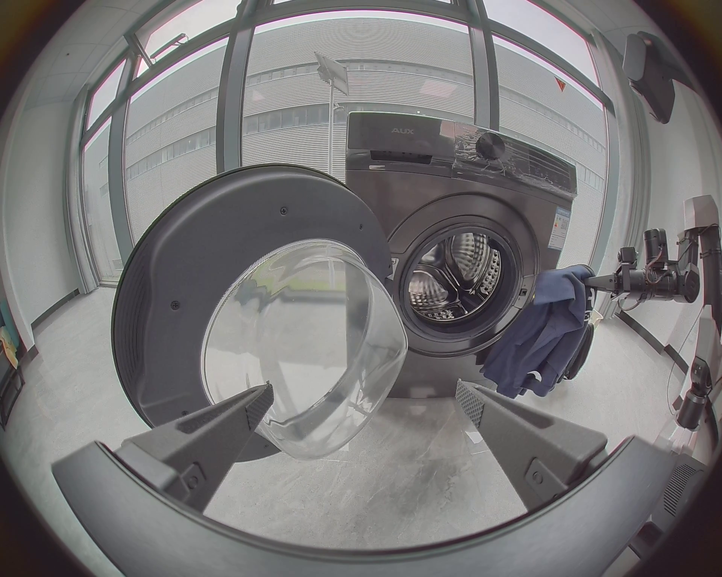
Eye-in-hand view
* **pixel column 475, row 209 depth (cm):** 36.8
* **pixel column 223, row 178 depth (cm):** 13.6
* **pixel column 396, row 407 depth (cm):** 62.9
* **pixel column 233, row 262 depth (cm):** 15.3
